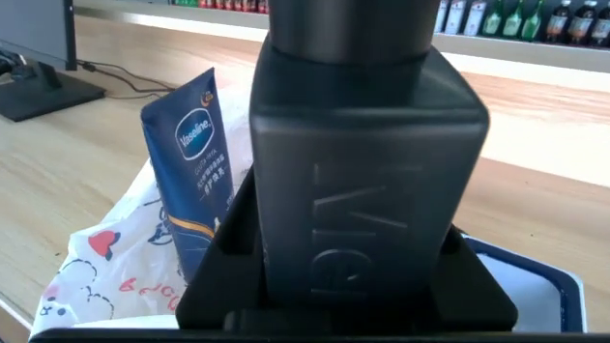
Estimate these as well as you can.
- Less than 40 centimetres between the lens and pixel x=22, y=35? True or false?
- false
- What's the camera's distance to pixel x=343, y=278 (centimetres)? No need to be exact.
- 7 centimetres
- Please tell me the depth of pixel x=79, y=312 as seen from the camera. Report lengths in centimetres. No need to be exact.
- 21 centimetres
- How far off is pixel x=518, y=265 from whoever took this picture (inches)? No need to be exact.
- 9 inches
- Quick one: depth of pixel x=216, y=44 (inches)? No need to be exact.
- 23 inches
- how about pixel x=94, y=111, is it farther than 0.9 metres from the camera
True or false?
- false
